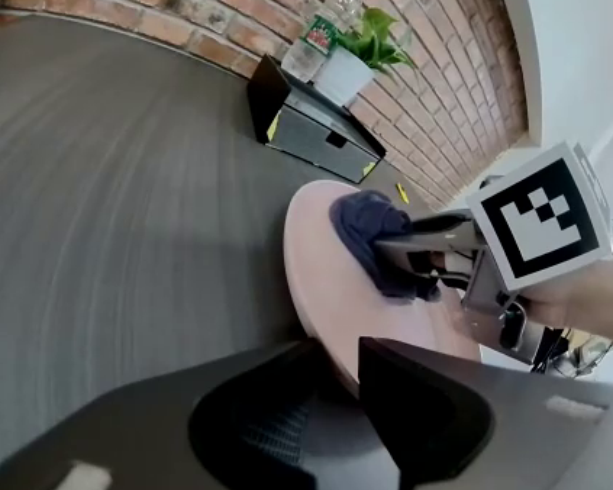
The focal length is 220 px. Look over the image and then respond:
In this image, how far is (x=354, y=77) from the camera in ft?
1.140

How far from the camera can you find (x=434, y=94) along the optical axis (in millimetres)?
559

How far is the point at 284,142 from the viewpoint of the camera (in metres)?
0.276

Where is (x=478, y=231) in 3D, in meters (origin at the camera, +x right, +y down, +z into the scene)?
(0.122, -0.009, 0.127)

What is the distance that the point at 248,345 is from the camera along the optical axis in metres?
0.114

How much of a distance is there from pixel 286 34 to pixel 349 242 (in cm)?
48.3

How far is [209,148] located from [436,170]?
3.380ft

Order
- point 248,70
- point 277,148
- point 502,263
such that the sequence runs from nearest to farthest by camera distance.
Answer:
1. point 502,263
2. point 277,148
3. point 248,70

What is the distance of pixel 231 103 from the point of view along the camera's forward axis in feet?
0.975

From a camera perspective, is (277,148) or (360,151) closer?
(277,148)

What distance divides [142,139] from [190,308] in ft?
0.496

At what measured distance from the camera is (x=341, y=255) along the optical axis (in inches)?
7.04

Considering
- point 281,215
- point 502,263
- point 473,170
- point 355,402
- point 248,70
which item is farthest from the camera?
point 473,170

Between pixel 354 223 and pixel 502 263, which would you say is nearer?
pixel 502 263

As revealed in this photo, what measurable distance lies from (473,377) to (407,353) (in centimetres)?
2.9

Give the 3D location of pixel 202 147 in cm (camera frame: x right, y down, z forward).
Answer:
(-10.4, -9.4, 19.5)

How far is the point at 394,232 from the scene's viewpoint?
20.4 centimetres

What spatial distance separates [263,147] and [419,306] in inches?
10.40

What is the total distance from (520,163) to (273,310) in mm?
1508

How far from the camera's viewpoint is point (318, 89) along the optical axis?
0.380 metres

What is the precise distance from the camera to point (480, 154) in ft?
2.885

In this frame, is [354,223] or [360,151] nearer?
[354,223]

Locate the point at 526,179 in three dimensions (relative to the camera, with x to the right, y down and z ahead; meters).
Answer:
(0.114, -0.034, 0.078)
